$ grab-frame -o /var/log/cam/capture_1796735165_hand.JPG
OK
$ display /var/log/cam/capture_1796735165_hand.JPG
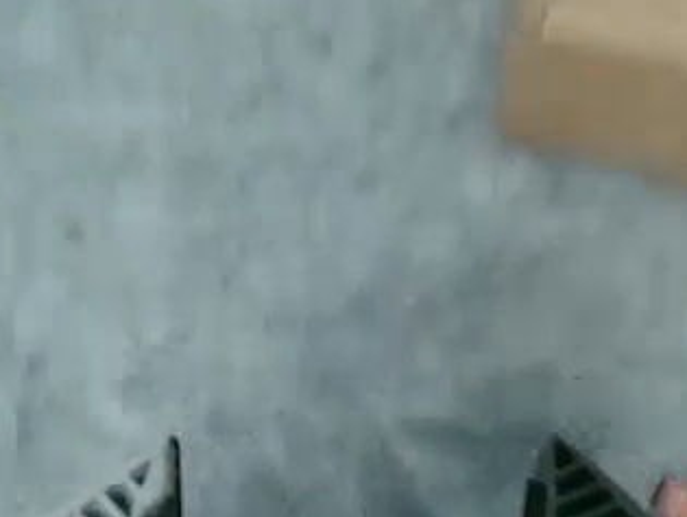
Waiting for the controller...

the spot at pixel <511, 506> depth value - 18.1 cm.
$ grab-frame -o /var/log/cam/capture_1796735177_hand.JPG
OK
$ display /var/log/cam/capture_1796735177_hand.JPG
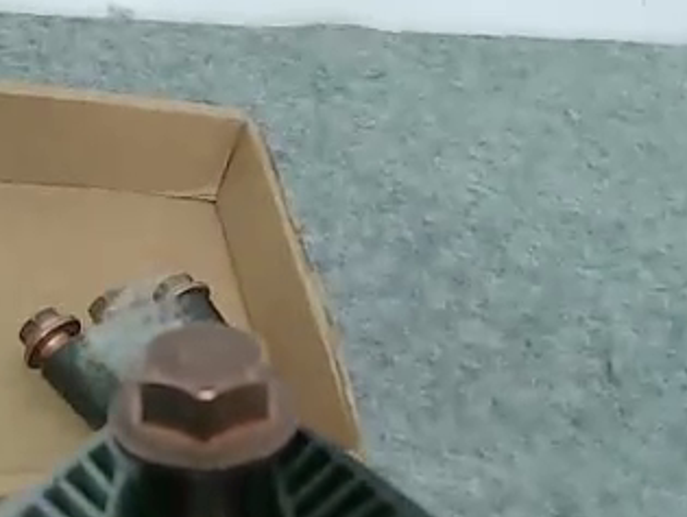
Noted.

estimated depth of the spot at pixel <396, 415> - 40.6 cm.
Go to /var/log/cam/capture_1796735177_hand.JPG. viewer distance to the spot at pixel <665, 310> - 49.4 cm.
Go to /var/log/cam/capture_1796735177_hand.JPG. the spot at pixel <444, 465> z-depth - 39.5 cm.
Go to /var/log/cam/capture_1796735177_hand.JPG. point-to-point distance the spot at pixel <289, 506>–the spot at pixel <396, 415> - 30.1 cm.
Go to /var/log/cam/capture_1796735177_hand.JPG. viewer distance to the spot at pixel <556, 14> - 67.3 cm.
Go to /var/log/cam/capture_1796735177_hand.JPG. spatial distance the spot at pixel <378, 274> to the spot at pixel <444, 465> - 10.2 cm.
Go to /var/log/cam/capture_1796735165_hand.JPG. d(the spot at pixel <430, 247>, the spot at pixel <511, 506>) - 5.6 cm.
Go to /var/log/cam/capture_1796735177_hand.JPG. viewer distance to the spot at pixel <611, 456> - 41.9 cm.
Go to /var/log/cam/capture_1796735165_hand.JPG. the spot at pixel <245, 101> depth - 22.1 cm.
